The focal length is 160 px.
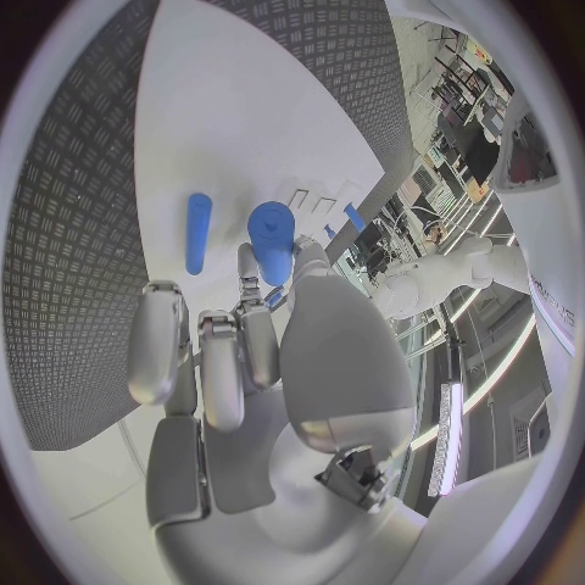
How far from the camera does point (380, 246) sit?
170.6 centimetres

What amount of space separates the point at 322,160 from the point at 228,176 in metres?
0.096

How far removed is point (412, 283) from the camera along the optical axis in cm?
31.9

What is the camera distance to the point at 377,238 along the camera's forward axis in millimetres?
1705

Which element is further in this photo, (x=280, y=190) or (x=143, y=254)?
(x=280, y=190)

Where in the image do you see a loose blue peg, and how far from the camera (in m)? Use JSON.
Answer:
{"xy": [198, 230], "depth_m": 0.086}

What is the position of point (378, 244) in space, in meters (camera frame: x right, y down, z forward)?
(1.077, -0.447, 1.727)

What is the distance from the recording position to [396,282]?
0.330 m

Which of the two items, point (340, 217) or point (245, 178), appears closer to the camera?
point (245, 178)

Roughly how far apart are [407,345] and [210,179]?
2838 mm

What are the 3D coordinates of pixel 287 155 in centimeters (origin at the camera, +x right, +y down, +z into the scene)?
(0.0, -8.3, 10.8)

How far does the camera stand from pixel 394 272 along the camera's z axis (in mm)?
352

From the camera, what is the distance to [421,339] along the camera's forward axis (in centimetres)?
212.9

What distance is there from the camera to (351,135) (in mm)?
133

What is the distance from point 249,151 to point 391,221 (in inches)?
33.51

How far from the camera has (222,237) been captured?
128mm

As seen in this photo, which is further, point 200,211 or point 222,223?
point 222,223
